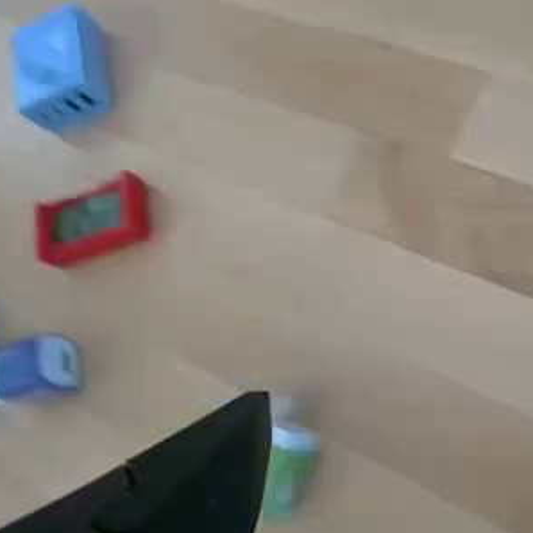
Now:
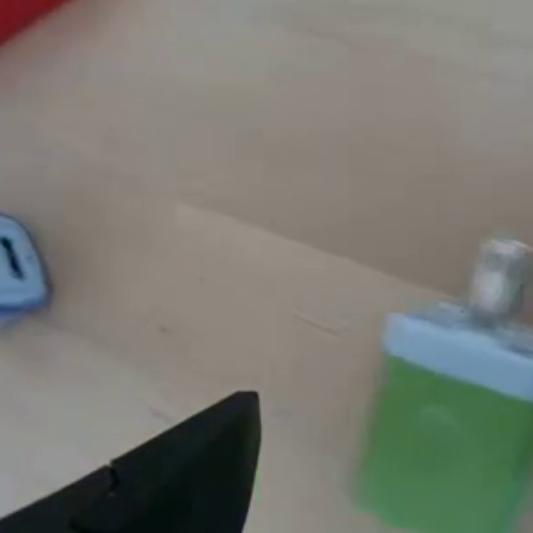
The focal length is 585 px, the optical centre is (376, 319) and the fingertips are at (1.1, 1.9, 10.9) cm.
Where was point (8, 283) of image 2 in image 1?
[63, 374]
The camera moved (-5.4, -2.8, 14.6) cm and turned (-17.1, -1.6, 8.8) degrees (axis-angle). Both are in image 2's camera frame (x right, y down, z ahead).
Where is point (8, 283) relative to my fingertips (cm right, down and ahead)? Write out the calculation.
Same point in image 1: (63, 374)
Lens distortion: small
With the camera's turn undone = (63, 374) rotated by (17.1, 1.6, -8.8) degrees = (81, 245)
Shift in x = 81 − 8 = 73 px
Pixels from centre = 81 − 376 = -295 px
Depth = (focal length × move right − pixels from centre × move ahead) / shift = (585 × (-5.4) − (-295) × 14.6) / 73 = (-3159 − (-4307)) / 73 = 1148 / 73 = 15.7 cm
Right of the camera ≈ -10.0 cm
Down from the camera ≈ -1.0 cm
Offset = (right, down, depth) − fingertips = (-10.0, -1.0, 15.7) − (1.1, 1.9, 10.9) = (-11.1, -2.9, 4.8) cm
Between the fingers? no
